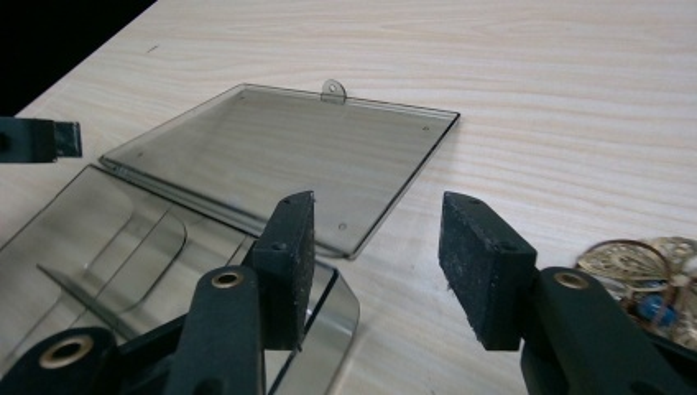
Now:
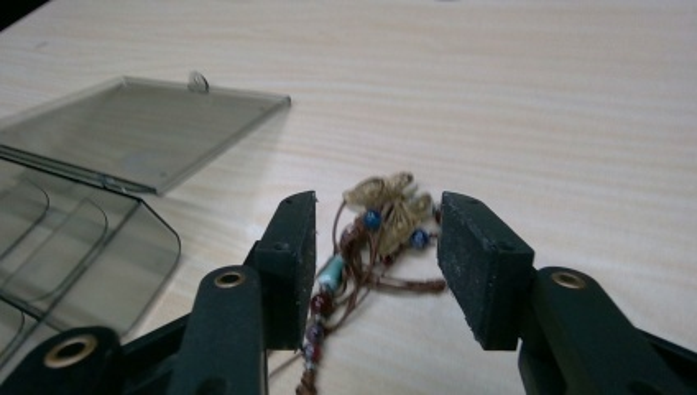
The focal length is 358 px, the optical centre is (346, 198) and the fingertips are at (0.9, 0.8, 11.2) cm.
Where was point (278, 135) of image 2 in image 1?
[451, 163]
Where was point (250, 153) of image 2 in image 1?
[420, 186]
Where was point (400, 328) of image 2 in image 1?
out of view
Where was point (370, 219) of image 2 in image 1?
[658, 311]
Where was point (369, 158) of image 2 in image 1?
[594, 204]
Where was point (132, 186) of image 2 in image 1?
[325, 251]
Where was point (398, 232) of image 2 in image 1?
out of view
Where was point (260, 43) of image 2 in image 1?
[398, 43]
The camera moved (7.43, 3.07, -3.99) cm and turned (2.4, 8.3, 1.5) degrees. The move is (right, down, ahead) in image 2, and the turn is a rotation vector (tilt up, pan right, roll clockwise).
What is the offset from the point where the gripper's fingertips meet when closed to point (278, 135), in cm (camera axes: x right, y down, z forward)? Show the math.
In image 1: (451, 163)
Lens distortion: small
With the camera's turn undone = (451, 163) rotated by (-2.4, -8.3, -1.5) degrees = (396, 177)
Shift in x = 396 - 278 = 118 px
Pixels from centre = 396 - 346 = 50 px
Depth = (focal length * move right - pixels from centre * move ahead) / shift = (358 * 7.43 - 50 * (-3.99)) / 118 = (2659.94 - (-199.5)) / 118 = 2859.44 / 118 = 24.2 cm
Right of the camera = (x - centre x) * depth / focal length = (278 - 346) * 24.2 / 358 = -4.6 cm
Down from the camera = (y - centre y) * depth / focal length = (135 - 198) * 24.2 / 358 = -4.3 cm
Offset = (right, down, depth) - fingertips = (-4.6, -4.3, 24.2) - (0.9, 0.8, 11.2) = (-5.5, -5.1, 13.0) cm
Would closing now pinch that exact spot? no
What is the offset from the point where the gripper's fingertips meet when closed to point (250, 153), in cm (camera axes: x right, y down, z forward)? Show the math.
In image 1: (420, 186)
Lens distortion: small
With the camera's turn undone = (420, 186) rotated by (-2.4, -8.3, -1.5) degrees = (367, 200)
Shift in x = 367 - 250 = 117 px
Pixels from centre = 367 - 346 = 21 px
Depth = (focal length * move right - pixels from centre * move ahead) / shift = (358 * 7.43 - 21 * (-3.99)) / 117 = (2659.94 - (-83.79)) / 117 = 2743.73 / 117 = 23.5 cm
Right of the camera = (x - centre x) * depth / focal length = (250 - 346) * 23.5 / 358 = -6.3 cm
Down from the camera = (y - centre y) * depth / focal length = (153 - 198) * 23.5 / 358 = -3.0 cm
Offset = (right, down, depth) - fingertips = (-6.3, -3.0, 23.5) - (0.9, 0.8, 11.2) = (-7.2, -3.8, 12.3) cm
Would closing now pinch that exact spot? no
